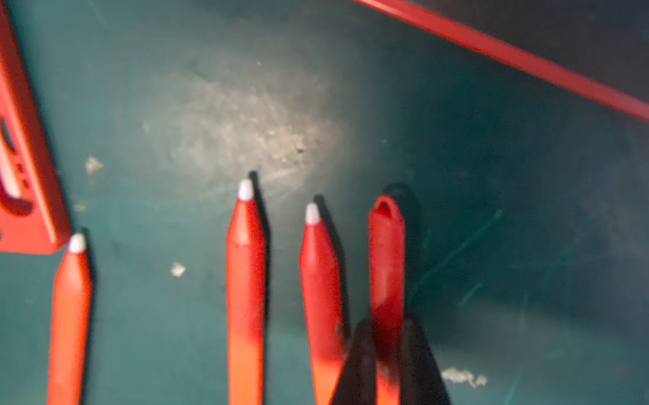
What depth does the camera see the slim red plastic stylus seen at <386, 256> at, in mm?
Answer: 89 mm.
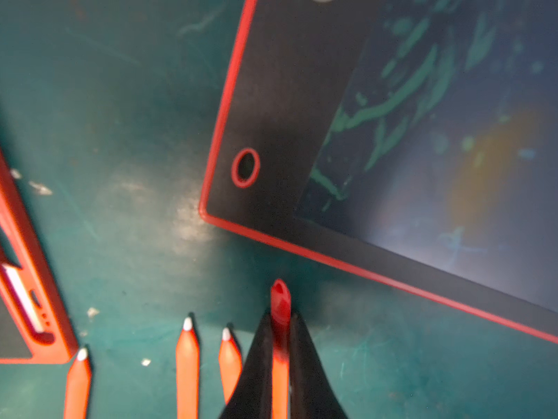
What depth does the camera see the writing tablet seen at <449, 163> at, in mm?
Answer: 72 mm.
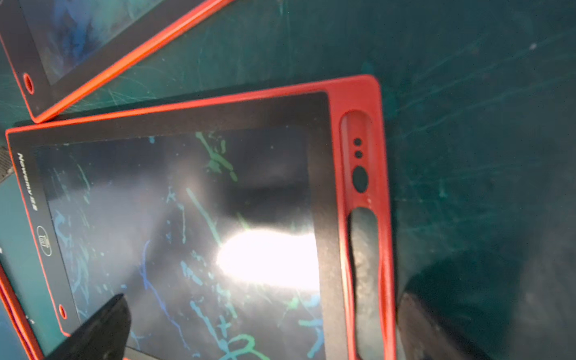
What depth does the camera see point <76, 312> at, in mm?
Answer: 184 mm.
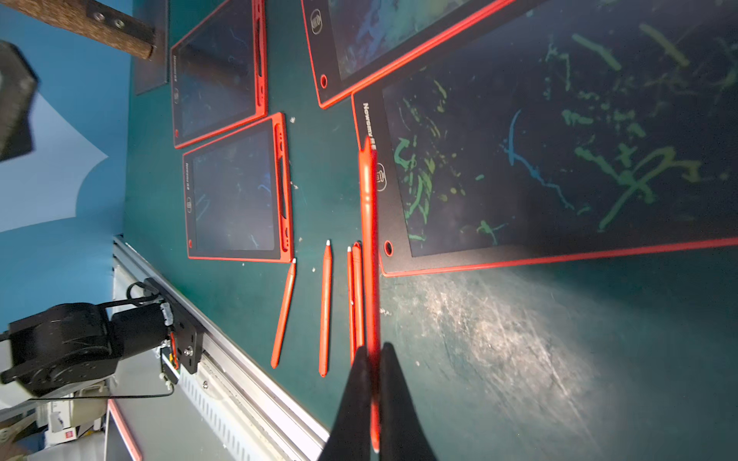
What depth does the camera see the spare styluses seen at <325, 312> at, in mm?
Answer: 237 mm.
